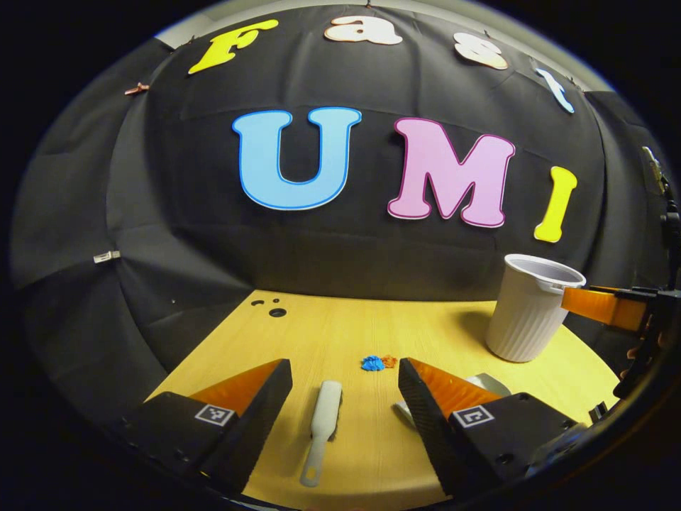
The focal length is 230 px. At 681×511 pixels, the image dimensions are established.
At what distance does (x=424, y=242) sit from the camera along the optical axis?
61.2 cm

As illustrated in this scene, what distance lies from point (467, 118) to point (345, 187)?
0.428 metres

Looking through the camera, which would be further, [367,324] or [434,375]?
[367,324]

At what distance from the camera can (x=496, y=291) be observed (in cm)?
65.0

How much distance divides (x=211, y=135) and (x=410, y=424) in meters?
0.931

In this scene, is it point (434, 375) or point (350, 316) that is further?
point (350, 316)

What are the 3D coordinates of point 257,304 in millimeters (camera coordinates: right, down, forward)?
(-271, 178, 687)

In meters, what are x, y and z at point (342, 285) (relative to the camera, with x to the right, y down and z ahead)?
(0.008, 0.107, 0.704)

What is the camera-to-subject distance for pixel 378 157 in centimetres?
53.0

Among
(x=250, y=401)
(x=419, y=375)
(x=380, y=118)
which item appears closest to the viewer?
(x=250, y=401)

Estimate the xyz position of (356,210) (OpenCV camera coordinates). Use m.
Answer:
(0.043, -0.137, 0.597)

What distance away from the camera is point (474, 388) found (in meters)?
0.086

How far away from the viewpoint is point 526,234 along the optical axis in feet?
1.791

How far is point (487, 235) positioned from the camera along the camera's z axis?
57.5cm

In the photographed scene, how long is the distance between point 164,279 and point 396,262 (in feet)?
2.491

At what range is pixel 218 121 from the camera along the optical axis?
1.613ft

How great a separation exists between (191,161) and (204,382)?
69.7cm

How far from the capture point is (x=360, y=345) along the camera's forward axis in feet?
1.670

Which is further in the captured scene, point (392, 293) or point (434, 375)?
point (392, 293)

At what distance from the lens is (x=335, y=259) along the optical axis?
26.20 inches

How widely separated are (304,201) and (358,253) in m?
0.226

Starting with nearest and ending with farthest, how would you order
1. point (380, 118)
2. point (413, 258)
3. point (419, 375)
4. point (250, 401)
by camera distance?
point (250, 401), point (419, 375), point (380, 118), point (413, 258)

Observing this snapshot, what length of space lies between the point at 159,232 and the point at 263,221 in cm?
39.8
